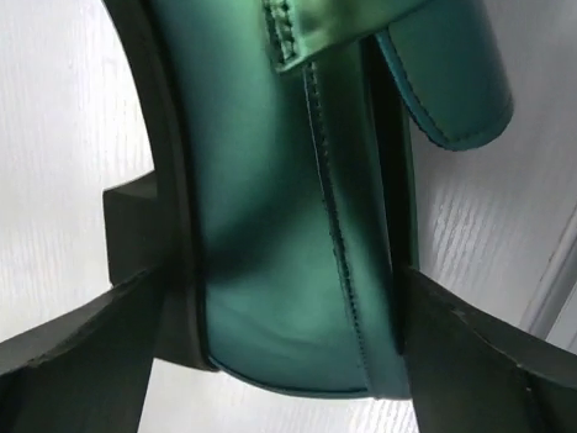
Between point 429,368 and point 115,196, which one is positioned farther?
point 115,196

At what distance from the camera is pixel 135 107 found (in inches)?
8.41

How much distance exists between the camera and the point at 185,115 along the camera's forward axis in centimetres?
11.6

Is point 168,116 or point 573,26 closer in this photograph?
point 168,116

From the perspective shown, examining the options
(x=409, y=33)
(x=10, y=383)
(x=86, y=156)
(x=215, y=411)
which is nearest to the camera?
(x=10, y=383)

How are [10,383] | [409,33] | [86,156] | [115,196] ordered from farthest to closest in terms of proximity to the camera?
[86,156] → [115,196] → [409,33] → [10,383]

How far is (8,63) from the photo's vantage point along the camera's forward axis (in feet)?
0.749

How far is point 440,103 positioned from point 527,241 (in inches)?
4.24

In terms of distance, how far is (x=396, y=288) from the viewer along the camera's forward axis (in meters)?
0.141

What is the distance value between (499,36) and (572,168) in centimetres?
5.2

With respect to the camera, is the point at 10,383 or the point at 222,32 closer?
the point at 10,383

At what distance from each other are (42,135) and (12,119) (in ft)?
0.061

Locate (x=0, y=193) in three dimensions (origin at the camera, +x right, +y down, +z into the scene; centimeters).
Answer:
(-16.0, -1.3, 26.6)

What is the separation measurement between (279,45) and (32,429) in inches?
3.13

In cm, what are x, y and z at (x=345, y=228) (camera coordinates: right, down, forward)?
(1.3, 0.3, 11.3)

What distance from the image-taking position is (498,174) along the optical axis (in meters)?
0.173

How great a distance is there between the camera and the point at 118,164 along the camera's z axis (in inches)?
9.05

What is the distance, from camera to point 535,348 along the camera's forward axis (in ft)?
0.286

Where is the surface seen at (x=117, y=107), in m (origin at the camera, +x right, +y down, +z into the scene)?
(-0.077, -0.049, 0.217)

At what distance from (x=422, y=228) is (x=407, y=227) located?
0.062 metres

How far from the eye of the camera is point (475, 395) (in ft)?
0.290

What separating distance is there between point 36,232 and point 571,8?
0.882 ft

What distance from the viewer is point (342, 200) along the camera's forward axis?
4.34 inches
